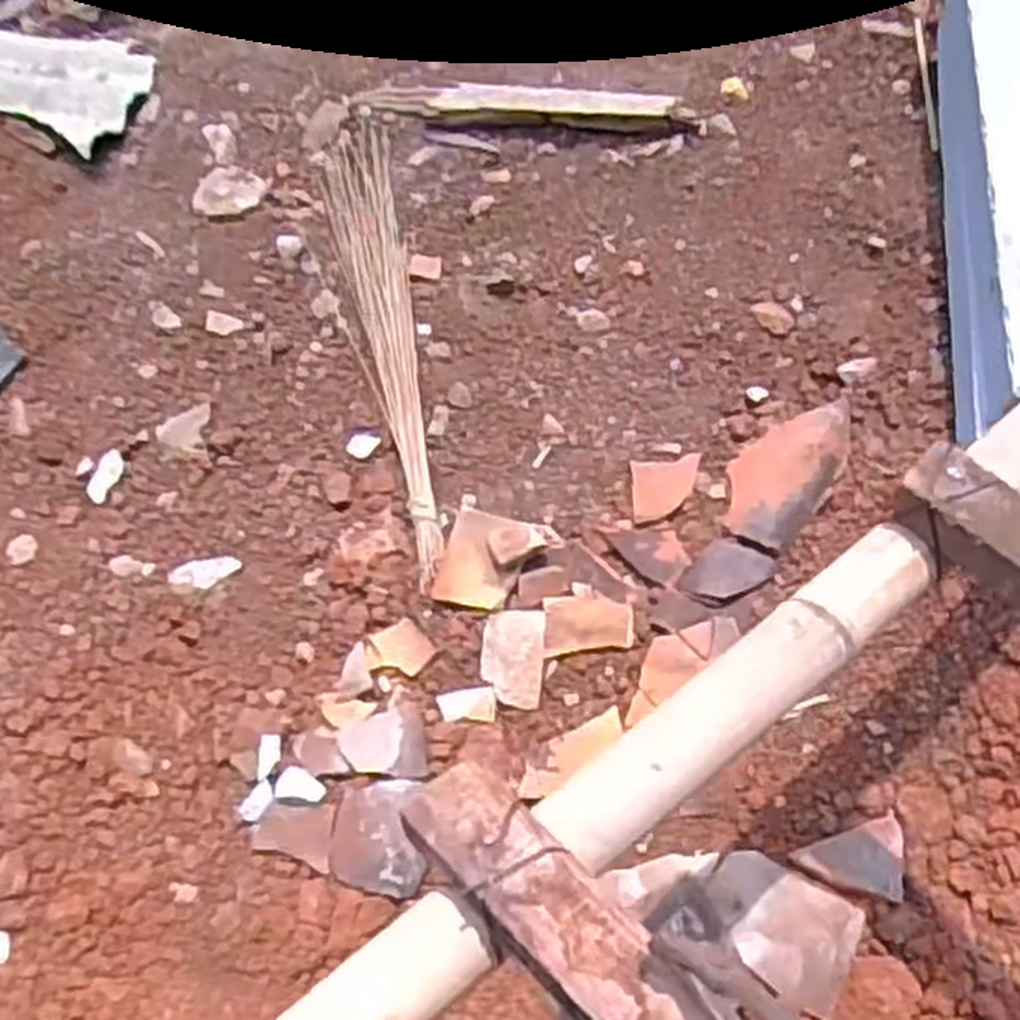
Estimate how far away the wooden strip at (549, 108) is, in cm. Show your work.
Opposite edges: (354, 99), (698, 115)
Actual span ~ 40.5 cm
Span in the image = sqrt((698 - 354)**2 + (115 - 99)**2) = 344 px
Focal length ~ 1080 px
Depth = focal length * actual span / span in the image = 1080 * 40.5 / 344 = 127.2 cm
